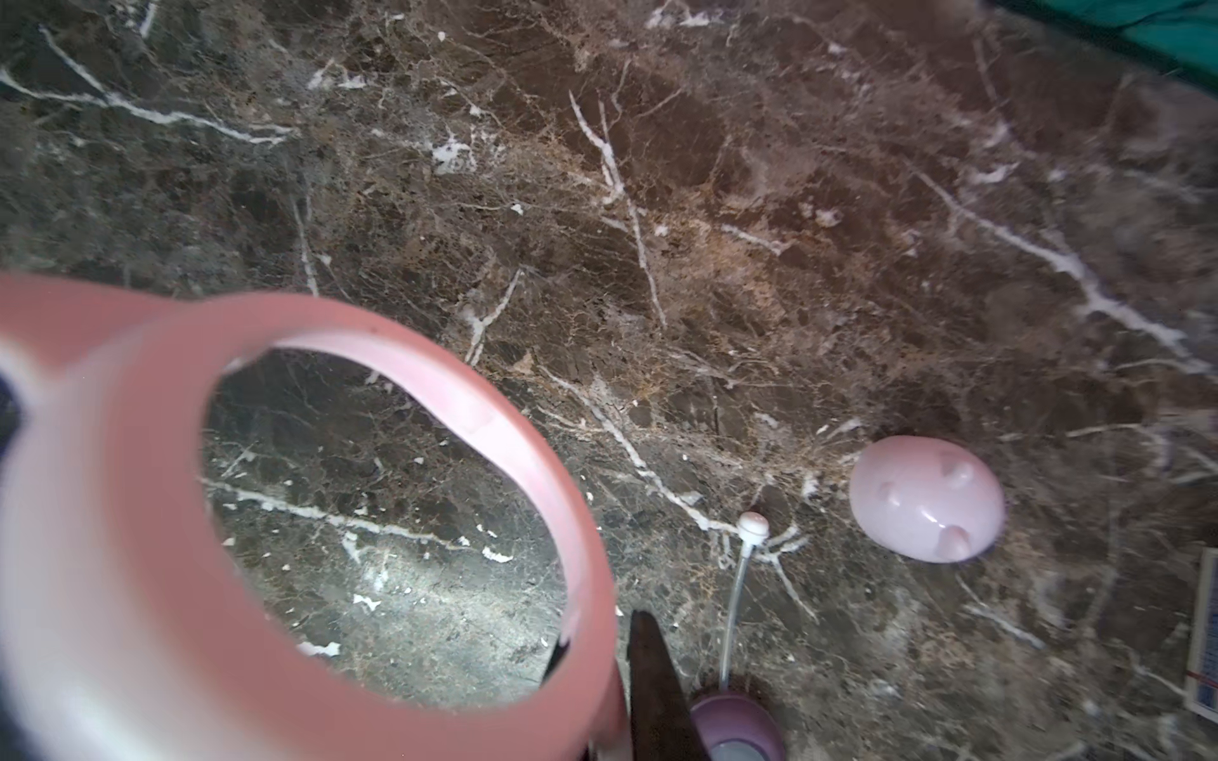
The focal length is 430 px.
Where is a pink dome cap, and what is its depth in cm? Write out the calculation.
Location: (927, 496)
Edges: (908, 556), (947, 441)
Size in pixels = sqrt((947 - 908)^2 + (556 - 441)^2) = 121 px
True size ≈ 6.3 cm
Depth = focal length * true size / size in pixels = 430 * 6.3 / 121 = 22.4 cm
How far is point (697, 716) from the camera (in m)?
0.252
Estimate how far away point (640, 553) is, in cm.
27.7
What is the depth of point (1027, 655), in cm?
25.7
